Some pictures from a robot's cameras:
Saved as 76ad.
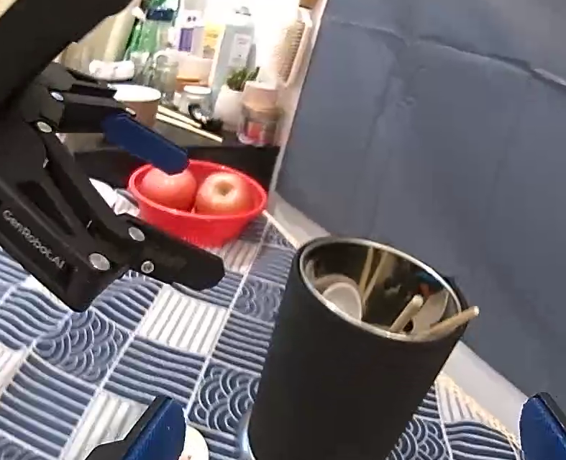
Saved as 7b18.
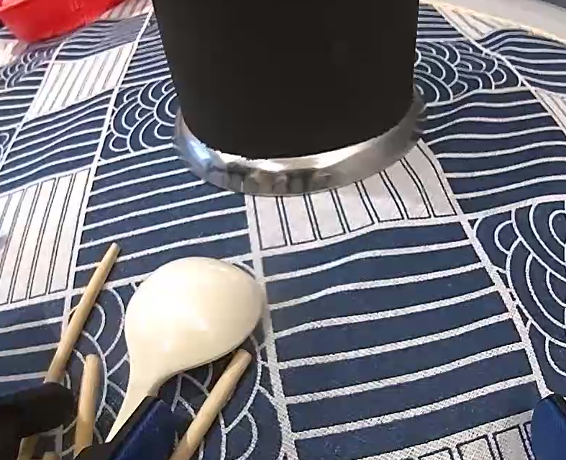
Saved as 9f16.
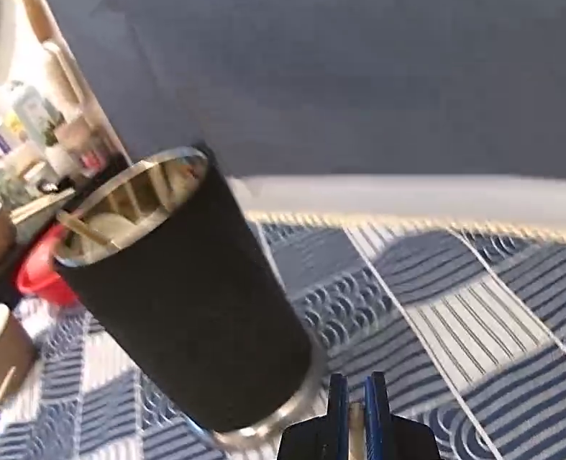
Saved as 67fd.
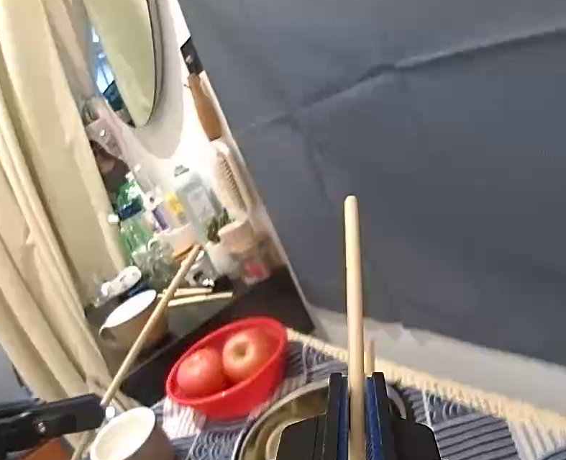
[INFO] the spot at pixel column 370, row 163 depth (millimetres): 461
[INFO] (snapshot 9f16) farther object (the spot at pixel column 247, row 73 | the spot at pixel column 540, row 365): spot at pixel column 247, row 73
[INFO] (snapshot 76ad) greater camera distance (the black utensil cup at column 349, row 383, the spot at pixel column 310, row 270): spot at pixel column 310, row 270
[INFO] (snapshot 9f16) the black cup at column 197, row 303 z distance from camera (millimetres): 213
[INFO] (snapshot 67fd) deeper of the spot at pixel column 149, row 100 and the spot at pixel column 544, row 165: spot at pixel column 149, row 100
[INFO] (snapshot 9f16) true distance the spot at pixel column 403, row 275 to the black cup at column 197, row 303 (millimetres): 178
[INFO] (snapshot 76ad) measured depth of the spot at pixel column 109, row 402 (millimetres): 311
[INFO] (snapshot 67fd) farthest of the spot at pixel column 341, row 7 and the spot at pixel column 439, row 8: spot at pixel column 341, row 7
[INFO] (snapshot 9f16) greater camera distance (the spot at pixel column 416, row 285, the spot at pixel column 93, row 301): spot at pixel column 416, row 285
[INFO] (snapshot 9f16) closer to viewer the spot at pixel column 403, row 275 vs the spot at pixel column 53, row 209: spot at pixel column 403, row 275
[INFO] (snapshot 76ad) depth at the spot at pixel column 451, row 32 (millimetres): 460
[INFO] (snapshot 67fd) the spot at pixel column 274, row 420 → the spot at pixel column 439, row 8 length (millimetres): 323
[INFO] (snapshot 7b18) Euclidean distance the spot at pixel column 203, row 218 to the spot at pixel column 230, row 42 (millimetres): 66
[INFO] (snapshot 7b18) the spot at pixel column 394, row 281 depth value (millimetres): 137
